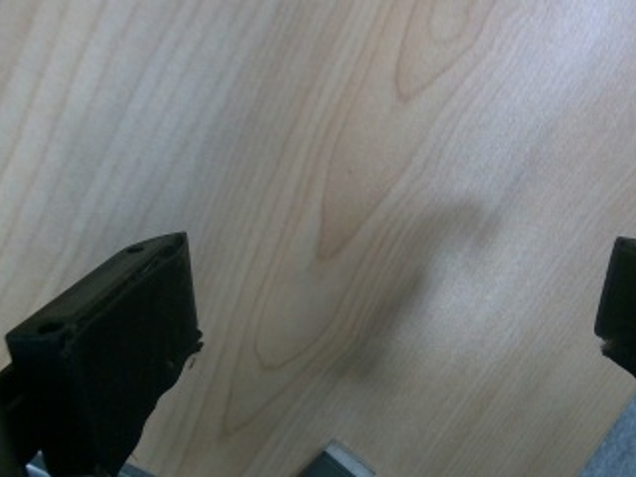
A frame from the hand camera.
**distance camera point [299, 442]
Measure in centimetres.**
Approximately 15.3 centimetres.

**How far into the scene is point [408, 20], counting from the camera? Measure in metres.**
The depth is 0.130 metres.

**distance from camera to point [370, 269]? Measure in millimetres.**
Roughly 143 millimetres.

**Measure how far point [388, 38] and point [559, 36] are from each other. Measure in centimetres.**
Estimated: 5.3 centimetres.

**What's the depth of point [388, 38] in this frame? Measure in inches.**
About 5.2 inches.

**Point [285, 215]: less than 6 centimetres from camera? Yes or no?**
no

